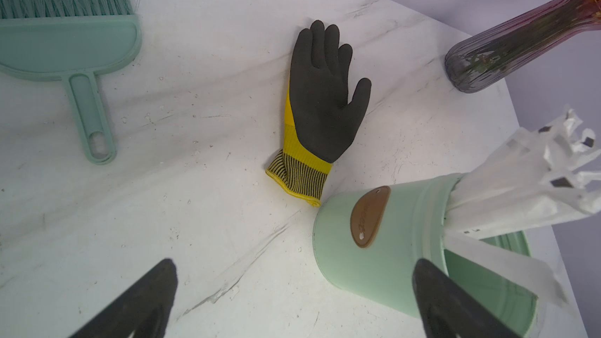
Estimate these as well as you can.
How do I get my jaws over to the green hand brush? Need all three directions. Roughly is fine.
Move the gripper 216 mm to the left, 80 mm up and 168 mm forward.

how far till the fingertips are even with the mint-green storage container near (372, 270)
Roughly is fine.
64 mm more.

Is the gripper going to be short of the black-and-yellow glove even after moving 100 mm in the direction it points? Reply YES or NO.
YES.

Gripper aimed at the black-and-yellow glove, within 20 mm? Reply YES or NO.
NO.

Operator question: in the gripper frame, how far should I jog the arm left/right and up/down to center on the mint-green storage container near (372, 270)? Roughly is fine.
The sideways and vertical offset from the gripper's axis to the mint-green storage container near (372, 270) is 60 mm to the right and 88 mm down.

